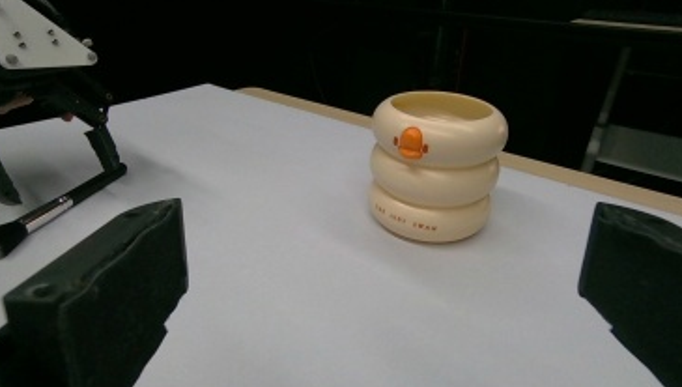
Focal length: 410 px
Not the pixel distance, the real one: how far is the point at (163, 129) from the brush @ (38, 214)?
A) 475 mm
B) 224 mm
B) 224 mm
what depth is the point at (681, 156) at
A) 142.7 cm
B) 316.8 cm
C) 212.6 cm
A) 142.7 cm
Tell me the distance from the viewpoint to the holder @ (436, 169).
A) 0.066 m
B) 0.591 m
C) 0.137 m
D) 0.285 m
D) 0.285 m
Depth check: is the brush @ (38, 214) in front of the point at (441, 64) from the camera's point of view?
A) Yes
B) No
A) Yes
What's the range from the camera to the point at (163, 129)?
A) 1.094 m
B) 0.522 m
B) 0.522 m
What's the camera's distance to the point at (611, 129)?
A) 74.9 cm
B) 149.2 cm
B) 149.2 cm
